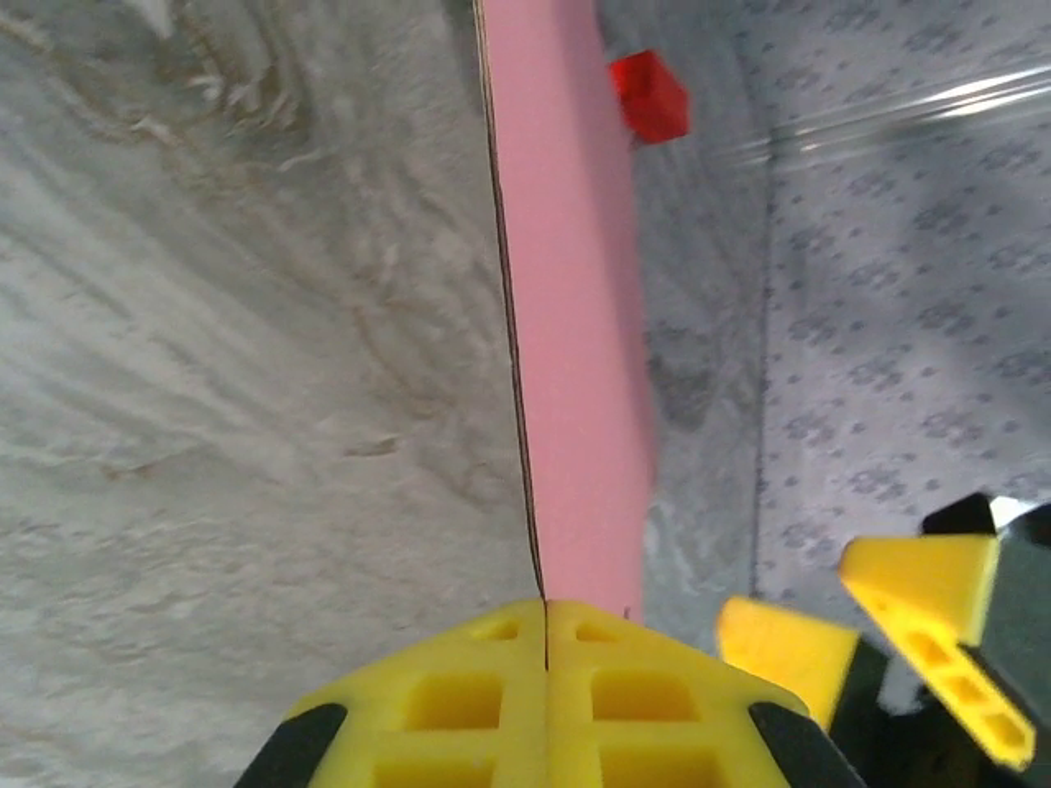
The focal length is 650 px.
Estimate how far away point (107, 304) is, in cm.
15.9
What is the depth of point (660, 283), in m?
0.449
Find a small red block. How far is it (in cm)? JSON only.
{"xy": [654, 102], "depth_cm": 39.4}
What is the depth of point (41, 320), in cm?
14.7
